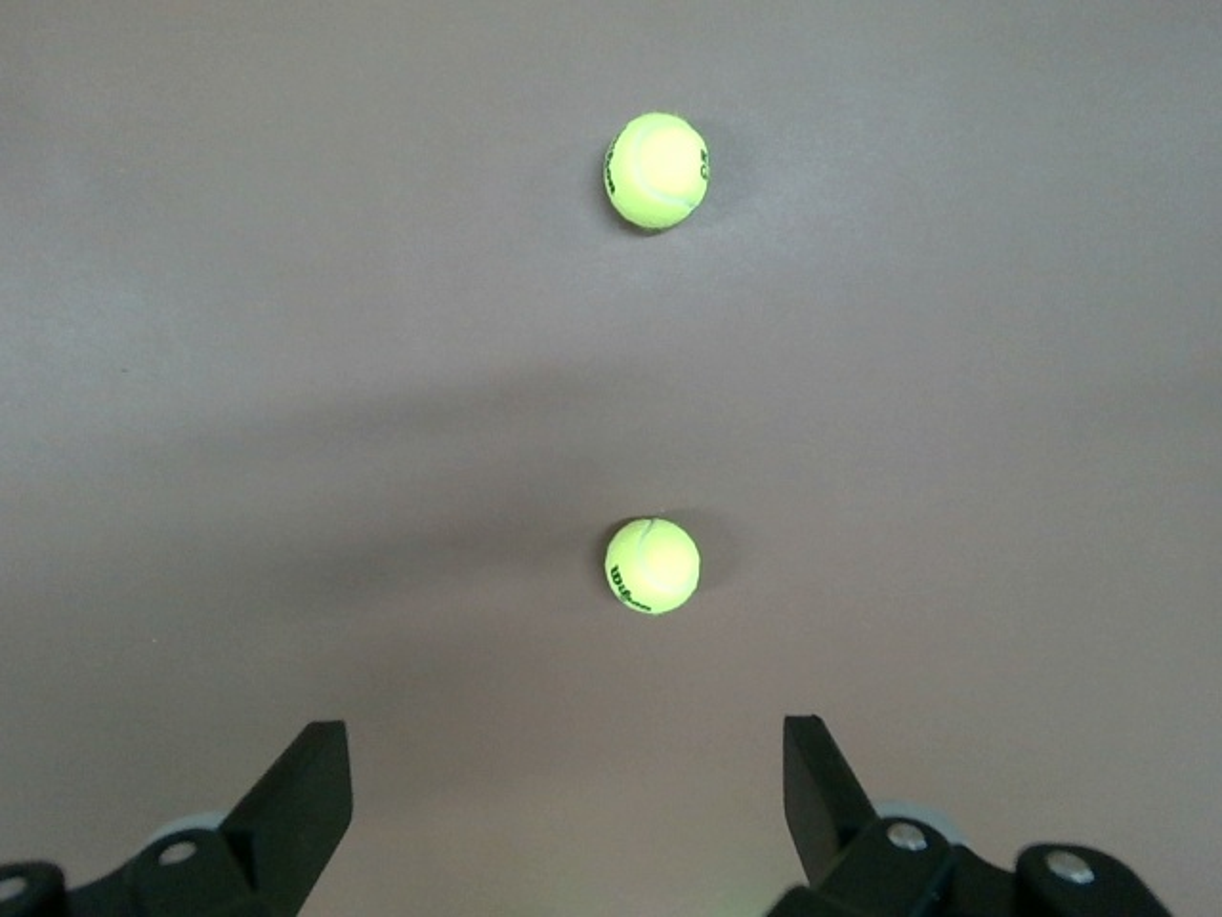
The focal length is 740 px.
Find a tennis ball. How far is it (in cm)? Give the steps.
Position in the image: (655, 170)
Edges: (617, 210), (695, 132)
Span in pixels = √((695 - 617)² + (210 - 132)²) = 110 px
Actual span ≈ 6.7 cm
Depth = focal length × actual span / span in pixels = 740 × 6.7 / 110 = 45.1 cm
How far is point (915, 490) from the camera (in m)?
0.559
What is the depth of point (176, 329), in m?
0.520
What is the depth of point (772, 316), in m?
0.526
